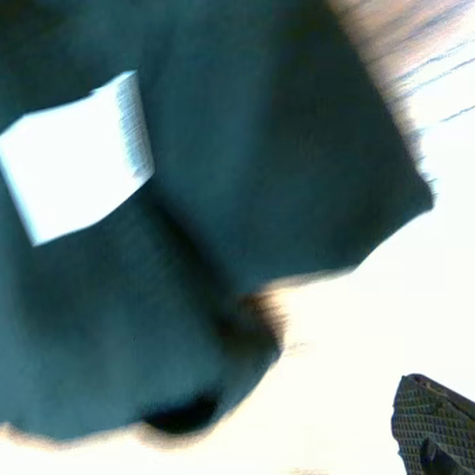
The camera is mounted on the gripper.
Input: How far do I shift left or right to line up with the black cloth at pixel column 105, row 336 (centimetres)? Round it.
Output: Roughly 3 cm left.
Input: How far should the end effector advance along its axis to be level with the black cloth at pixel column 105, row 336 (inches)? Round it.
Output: 2 in along the approach axis.
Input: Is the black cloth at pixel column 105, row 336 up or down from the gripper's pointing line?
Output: It's down in the gripper's frame.
